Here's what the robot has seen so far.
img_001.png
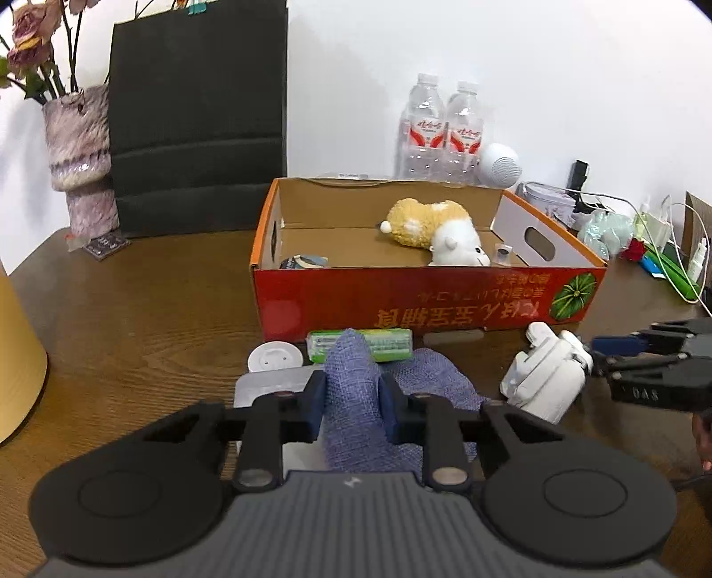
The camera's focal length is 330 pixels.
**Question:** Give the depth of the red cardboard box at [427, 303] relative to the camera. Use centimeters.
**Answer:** 24.9

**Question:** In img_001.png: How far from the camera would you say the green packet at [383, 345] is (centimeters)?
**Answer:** 21.0

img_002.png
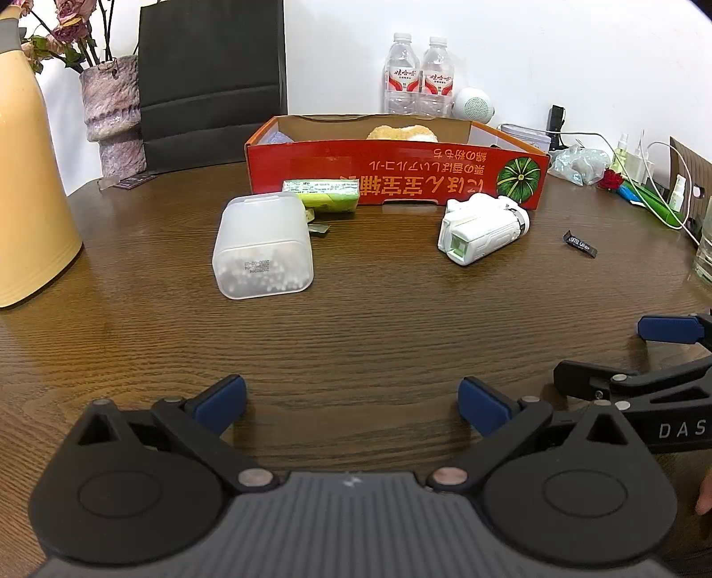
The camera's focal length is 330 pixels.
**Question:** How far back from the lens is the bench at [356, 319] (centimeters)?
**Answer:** 20.0

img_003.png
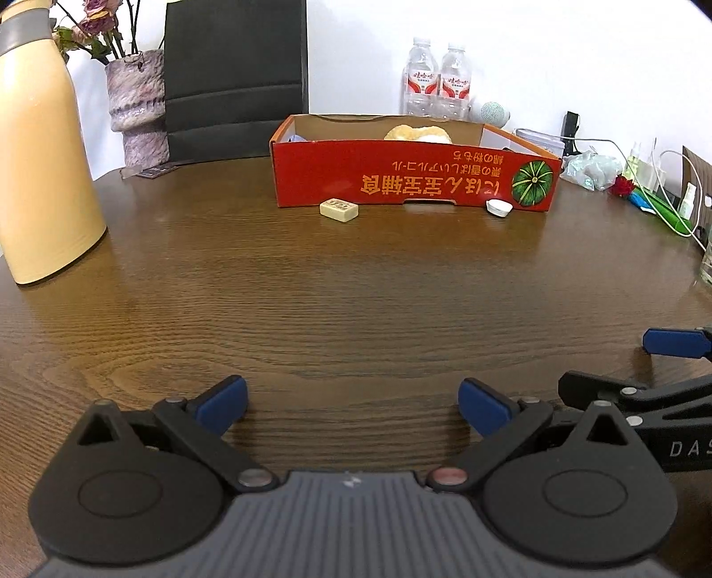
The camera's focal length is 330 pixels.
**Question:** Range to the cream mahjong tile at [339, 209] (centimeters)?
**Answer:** 30.1

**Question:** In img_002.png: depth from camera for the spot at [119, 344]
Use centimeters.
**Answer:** 17.8

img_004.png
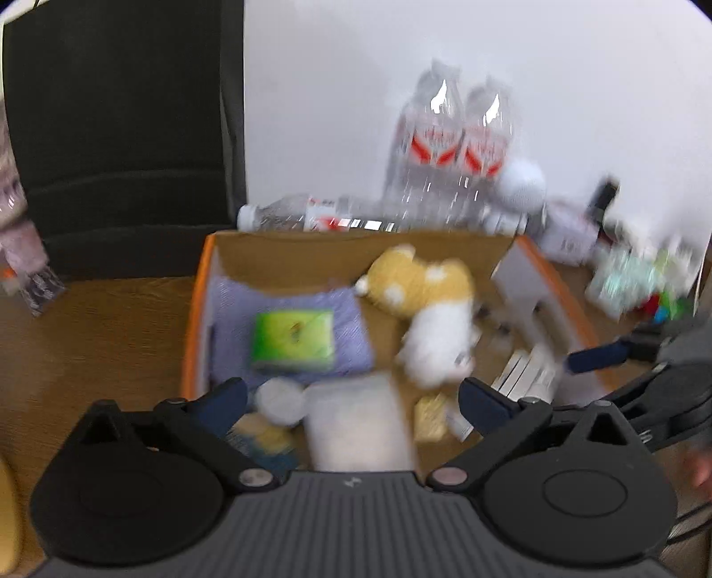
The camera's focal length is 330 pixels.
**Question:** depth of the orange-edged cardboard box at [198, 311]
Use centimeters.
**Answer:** 21.7

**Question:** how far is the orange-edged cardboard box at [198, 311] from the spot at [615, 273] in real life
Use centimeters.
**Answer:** 51.8

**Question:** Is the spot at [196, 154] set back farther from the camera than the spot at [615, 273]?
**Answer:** no

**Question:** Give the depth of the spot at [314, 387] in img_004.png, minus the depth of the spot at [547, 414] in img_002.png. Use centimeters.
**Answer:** 14.0

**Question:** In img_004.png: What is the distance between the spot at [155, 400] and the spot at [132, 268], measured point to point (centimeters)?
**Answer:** 15.6

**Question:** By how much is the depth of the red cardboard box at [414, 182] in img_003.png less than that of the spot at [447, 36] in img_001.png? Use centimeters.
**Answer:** 7.0

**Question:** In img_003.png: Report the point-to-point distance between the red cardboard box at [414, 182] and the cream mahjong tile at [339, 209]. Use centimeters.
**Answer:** 8.7

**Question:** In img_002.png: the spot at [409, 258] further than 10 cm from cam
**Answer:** yes

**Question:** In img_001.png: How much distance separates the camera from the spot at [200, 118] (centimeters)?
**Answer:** 33.9

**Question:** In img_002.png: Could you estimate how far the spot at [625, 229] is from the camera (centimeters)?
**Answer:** 34.6

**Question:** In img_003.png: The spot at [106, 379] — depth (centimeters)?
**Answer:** 15.5

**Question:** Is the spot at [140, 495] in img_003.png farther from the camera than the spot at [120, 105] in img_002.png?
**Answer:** no

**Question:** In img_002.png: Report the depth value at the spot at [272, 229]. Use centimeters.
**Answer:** 20.8

